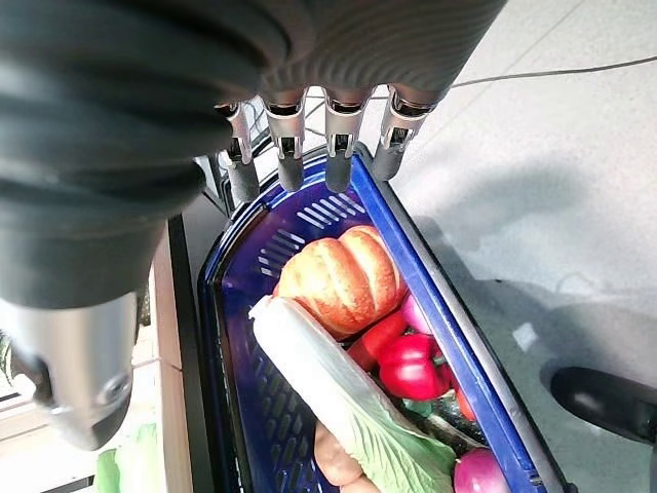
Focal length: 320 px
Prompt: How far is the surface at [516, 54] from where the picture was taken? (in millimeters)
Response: The depth is 639 mm.

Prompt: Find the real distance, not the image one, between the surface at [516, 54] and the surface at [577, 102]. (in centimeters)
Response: I'd say 15.4 cm.

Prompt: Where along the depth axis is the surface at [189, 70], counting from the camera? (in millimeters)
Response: Estimated at 51 mm.

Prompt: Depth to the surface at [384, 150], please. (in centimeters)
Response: Roughly 15.1 cm from the viewpoint.

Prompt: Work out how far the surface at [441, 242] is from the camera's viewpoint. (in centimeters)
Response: Estimated at 63.4 cm.

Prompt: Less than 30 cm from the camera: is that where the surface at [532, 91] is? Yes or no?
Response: no

